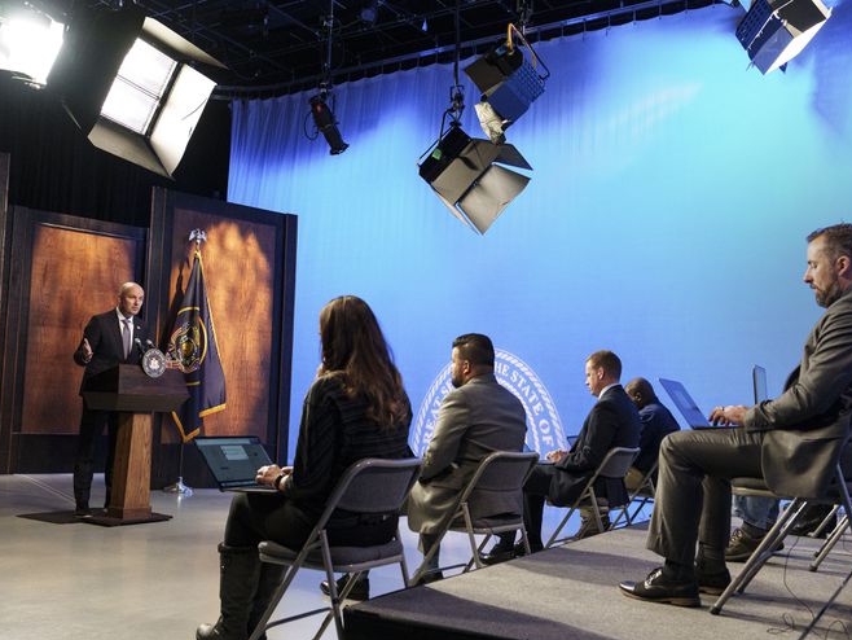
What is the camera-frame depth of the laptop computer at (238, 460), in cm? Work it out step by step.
Edge pixels: (194, 439), (271, 489)
Physical size across the line of sight ≈ 32.8 cm
Apparent size = √((271 − 194)² + (489 − 439)²) = 92 px
Focal length ≈ 860 px
Depth = focal length × physical size ÷ apparent size = 860 × 32.8 ÷ 92 = 306.6 cm
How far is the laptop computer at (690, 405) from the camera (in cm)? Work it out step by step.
Edge pixels: (662, 377), (705, 428)
Physical size across the line of sight ≈ 32.0 cm
Apparent size = √((705 − 662)² + (428 − 377)²) = 67 px
Depth = focal length × physical size ÷ apparent size = 860 × 32.0 ÷ 67 = 410.7 cm
